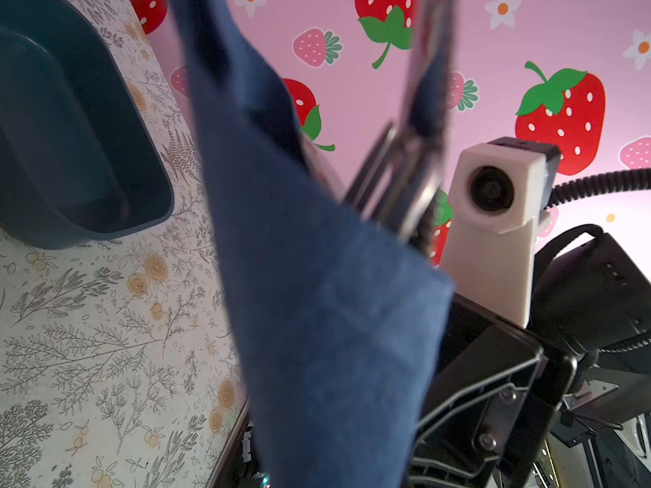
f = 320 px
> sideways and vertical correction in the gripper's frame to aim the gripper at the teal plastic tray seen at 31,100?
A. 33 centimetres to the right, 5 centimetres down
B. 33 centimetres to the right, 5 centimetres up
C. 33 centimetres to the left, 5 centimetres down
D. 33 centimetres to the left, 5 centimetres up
D.
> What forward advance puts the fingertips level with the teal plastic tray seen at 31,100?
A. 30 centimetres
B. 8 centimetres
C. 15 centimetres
A.
